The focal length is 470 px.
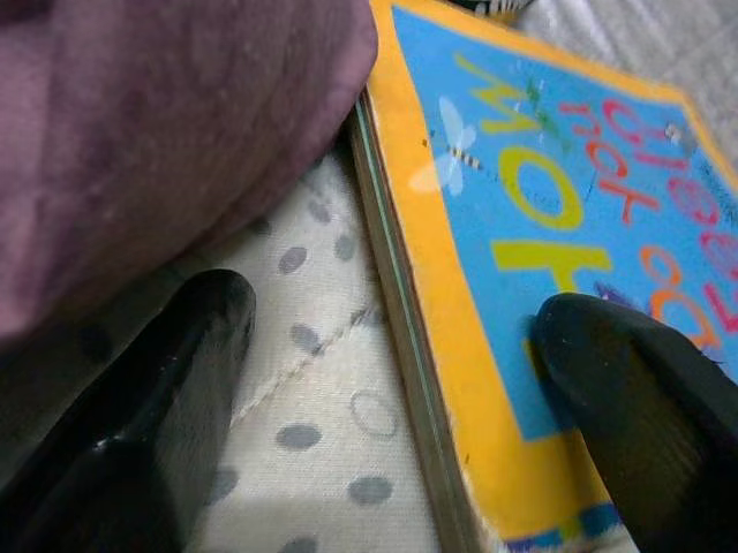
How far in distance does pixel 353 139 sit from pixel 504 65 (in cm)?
7.6

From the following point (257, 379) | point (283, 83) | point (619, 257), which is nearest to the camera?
point (283, 83)

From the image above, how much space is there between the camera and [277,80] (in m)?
0.072

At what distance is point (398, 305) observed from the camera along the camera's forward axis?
0.102 m

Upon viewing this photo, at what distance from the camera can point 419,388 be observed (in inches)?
3.71

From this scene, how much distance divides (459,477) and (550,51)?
172mm

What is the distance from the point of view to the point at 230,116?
63mm

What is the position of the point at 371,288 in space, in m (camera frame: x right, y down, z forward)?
(0.000, 0.003, 0.114)

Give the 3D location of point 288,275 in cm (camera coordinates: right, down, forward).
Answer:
(-1.9, 0.0, 10.9)

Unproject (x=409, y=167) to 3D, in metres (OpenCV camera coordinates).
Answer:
(0.010, -0.026, 0.114)

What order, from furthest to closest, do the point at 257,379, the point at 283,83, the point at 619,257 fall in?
the point at 619,257, the point at 257,379, the point at 283,83

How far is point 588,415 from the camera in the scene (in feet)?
0.271

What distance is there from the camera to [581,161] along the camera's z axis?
0.508 feet

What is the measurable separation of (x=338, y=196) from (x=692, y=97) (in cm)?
21.3

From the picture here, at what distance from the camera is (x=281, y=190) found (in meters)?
0.106

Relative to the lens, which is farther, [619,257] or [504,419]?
[619,257]

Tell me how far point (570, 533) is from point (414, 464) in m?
0.031

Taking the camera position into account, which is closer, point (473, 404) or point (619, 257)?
point (473, 404)

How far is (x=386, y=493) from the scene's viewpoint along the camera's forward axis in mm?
92

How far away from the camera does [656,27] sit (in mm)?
261

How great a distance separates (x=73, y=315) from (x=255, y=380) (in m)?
0.039

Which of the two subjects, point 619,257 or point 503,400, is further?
point 619,257
